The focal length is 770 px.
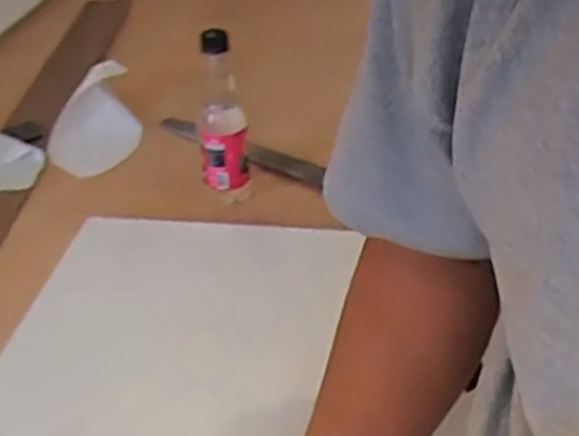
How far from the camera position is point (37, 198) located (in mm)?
918

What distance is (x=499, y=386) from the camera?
350 mm

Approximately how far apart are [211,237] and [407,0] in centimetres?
53.6

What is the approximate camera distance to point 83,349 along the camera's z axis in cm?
68.8

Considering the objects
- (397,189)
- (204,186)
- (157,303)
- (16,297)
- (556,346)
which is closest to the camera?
(556,346)

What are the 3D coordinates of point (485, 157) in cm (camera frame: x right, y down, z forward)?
(7.0, -2.2, 27.4)

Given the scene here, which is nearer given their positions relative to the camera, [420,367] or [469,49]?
[469,49]

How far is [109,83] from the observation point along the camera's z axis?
3.454 feet

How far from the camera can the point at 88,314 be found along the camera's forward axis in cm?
71.6

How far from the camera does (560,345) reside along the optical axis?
0.251 m

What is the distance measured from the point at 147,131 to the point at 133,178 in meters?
0.063

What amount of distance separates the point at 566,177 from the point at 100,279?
604 mm

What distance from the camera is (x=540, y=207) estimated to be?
0.820 ft

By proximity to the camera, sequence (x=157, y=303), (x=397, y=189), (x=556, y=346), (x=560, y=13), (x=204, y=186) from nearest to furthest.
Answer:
(x=560, y=13) → (x=556, y=346) → (x=397, y=189) → (x=157, y=303) → (x=204, y=186)

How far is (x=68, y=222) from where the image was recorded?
3.054 feet

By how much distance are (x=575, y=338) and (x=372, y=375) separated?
221 millimetres

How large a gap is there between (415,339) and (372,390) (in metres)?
0.039

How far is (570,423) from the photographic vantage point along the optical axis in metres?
0.252

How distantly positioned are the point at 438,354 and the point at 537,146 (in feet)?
0.762

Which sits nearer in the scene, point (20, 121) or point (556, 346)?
point (556, 346)

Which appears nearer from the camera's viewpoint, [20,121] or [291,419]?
[291,419]

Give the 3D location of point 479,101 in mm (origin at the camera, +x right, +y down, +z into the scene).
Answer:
(65, -40, 262)

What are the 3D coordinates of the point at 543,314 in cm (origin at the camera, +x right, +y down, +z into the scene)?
(8.4, 3.2, 25.6)
